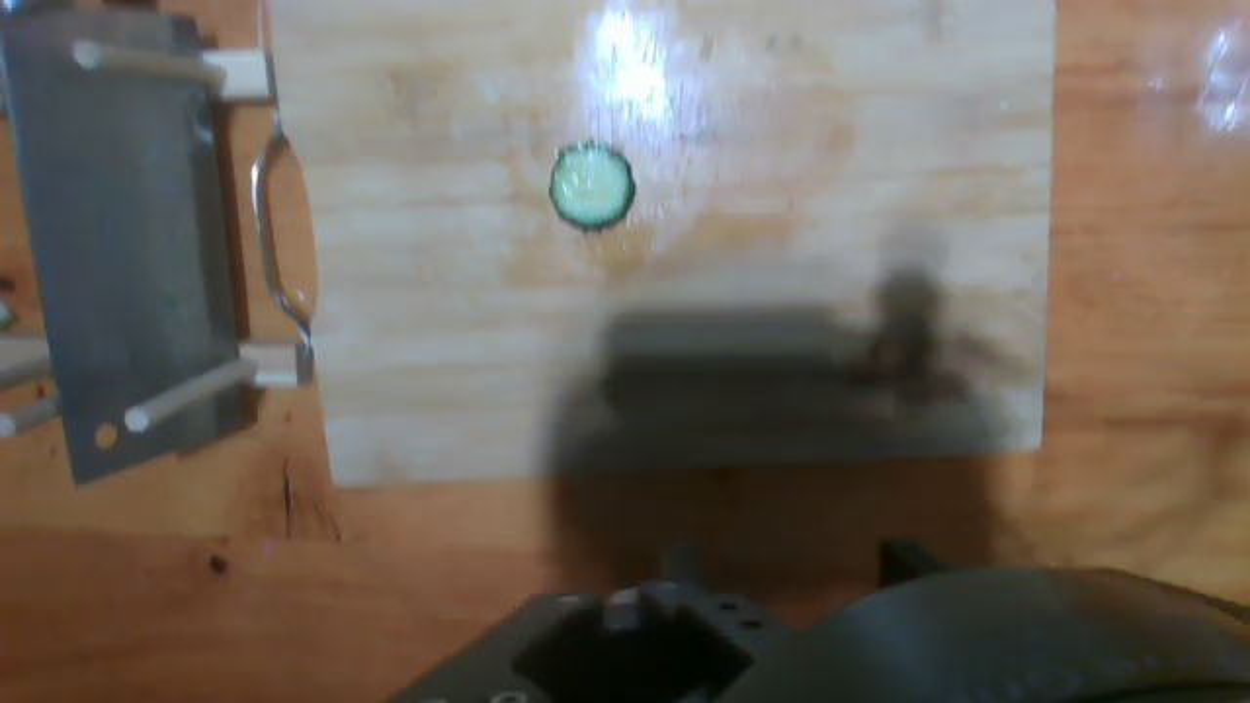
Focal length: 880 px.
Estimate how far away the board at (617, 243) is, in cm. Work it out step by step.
Real size ≈ 32.4 cm
Opposite edges: (315, 243), (1045, 243)
Size in the image = 1045 - 315 = 730 px
Depth = focal length * real size / size in the image = 880 * 32.4 / 730 = 39.1 cm
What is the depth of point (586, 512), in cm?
43.6
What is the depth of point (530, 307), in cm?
39.9
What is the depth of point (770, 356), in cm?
40.4
